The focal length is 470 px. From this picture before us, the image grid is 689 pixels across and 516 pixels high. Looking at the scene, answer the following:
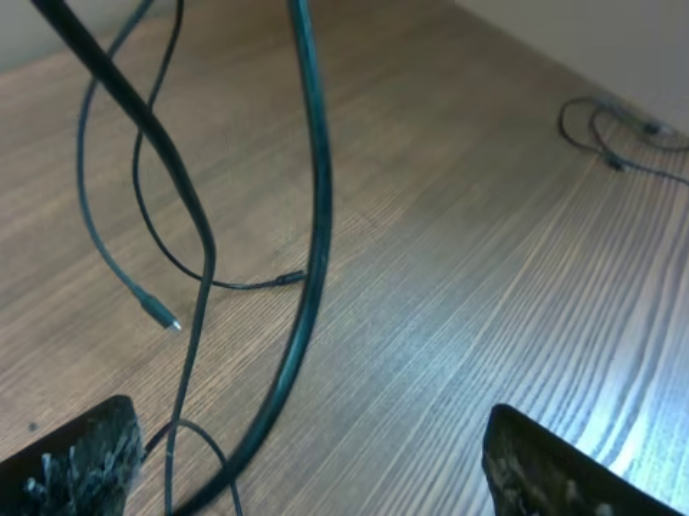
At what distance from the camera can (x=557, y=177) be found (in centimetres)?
54.9

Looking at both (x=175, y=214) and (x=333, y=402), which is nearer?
(x=333, y=402)

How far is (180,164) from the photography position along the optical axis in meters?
0.41

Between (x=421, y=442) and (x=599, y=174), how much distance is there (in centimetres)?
41.7

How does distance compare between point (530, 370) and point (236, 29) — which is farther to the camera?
point (236, 29)

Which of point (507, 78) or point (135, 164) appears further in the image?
point (507, 78)

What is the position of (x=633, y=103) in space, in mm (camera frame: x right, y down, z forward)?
(417, -223, 693)

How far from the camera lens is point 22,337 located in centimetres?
30.4

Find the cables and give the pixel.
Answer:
[168,158]

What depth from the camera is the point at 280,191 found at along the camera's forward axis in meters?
0.43

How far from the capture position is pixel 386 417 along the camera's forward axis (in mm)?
338

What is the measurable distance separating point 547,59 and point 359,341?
1.905 ft

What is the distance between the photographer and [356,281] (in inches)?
15.66

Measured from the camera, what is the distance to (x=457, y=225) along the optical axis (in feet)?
1.53

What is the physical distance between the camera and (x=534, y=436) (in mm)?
79

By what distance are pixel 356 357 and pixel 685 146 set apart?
0.59 m

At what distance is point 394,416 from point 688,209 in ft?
1.56

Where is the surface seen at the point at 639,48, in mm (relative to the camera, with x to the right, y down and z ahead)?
(405, -289, 659)
